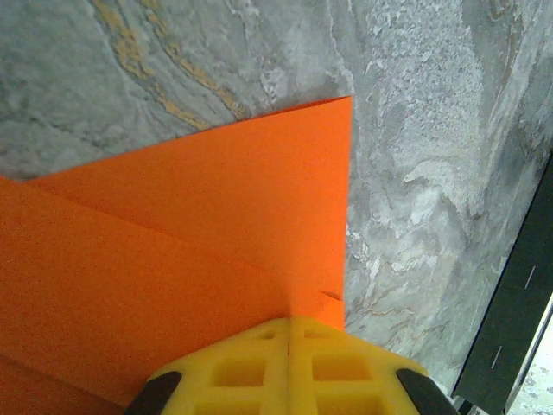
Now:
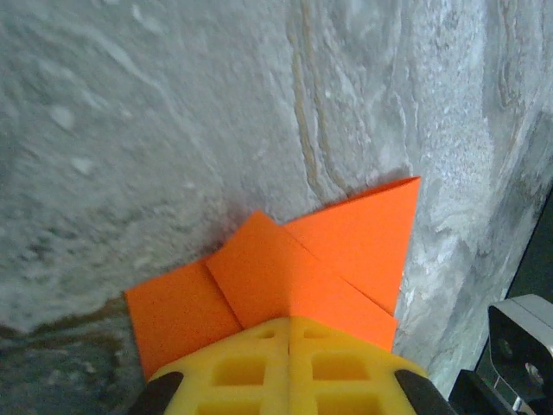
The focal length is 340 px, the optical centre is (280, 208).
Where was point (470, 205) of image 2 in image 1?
[453, 150]
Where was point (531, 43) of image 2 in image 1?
out of view
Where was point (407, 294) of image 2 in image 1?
[368, 263]
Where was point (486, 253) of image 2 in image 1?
[478, 215]
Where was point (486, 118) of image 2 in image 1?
[468, 28]
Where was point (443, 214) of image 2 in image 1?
[414, 158]
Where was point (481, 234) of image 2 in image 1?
[471, 191]
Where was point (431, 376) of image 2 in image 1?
[418, 360]
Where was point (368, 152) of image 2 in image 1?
[262, 35]
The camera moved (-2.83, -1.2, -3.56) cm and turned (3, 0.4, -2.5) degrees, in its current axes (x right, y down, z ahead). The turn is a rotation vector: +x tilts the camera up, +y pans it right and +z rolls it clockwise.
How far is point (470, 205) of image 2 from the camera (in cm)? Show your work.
Match in image 1: (453, 150)
Lens distortion: small
With the camera's turn undone = (453, 150) rotated by (-3, -0.4, 2.5) degrees = (451, 176)
Shift in y = 176 − 205 = -29 px
Pixels from centre = 176 − 208 = -32 px
Depth = (focal length × move down − pixels from centre × move ahead) ÷ shift = (340 × (-1.2) − (-32) × (-3.56)) ÷ (-29) = (-408 − 113.92) ÷ (-29) = -521.92 ÷ (-29) = 18.0 cm
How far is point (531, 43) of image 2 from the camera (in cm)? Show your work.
Match in image 1: out of view, so can't triangulate
Depth ≈ 17.1 cm
